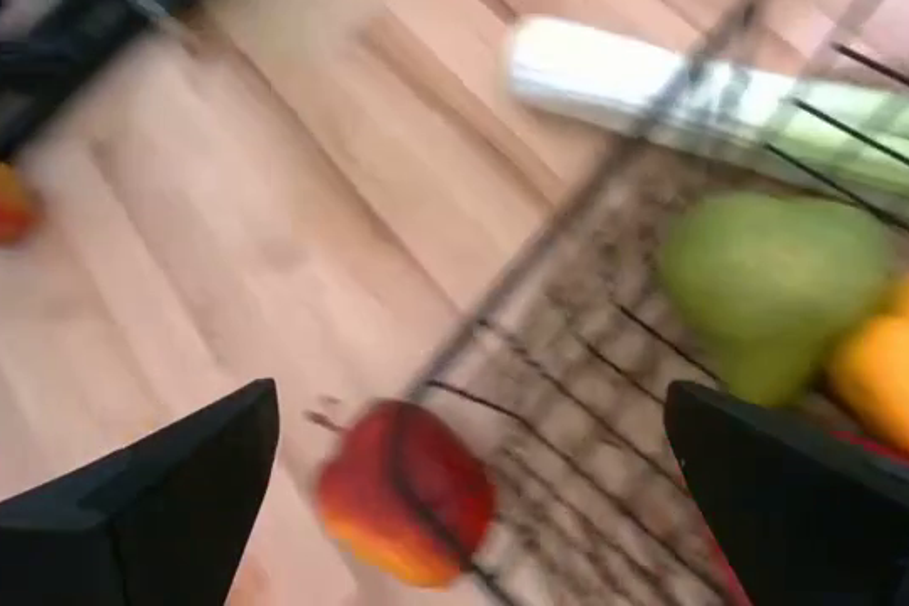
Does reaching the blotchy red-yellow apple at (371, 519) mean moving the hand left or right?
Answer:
Left.
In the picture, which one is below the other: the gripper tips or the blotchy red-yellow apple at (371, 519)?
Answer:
The blotchy red-yellow apple at (371, 519).
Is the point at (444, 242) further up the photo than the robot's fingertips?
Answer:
Yes.
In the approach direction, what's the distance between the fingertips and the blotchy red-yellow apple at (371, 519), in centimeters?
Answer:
9.1 cm.
